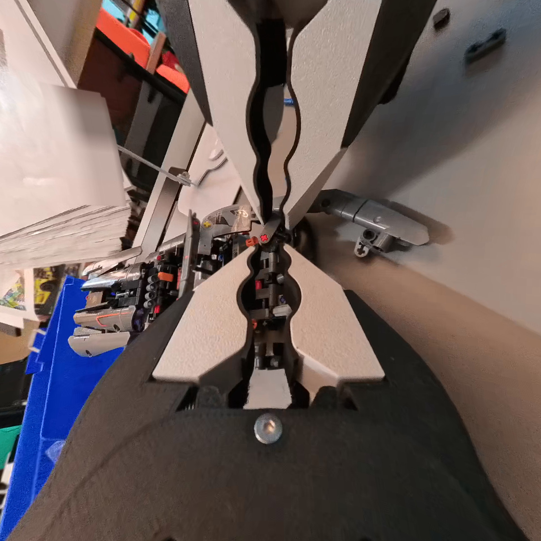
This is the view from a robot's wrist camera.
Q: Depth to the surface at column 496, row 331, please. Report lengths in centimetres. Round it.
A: The surface at column 496, row 331 sits about 10 centimetres away.
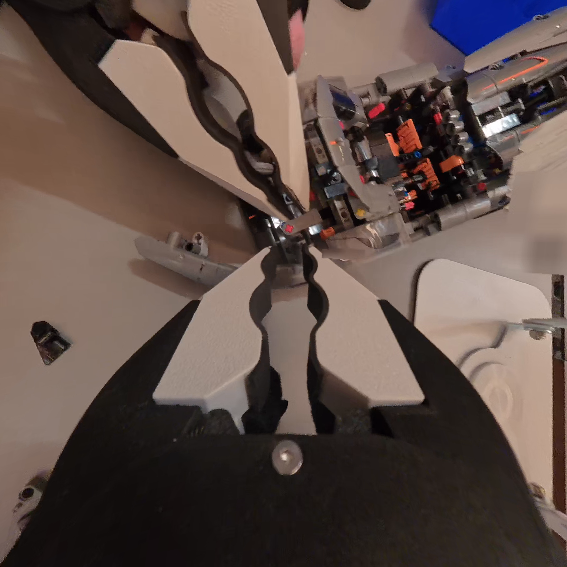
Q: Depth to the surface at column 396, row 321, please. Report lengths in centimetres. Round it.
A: The surface at column 396, row 321 sits about 8 centimetres away.
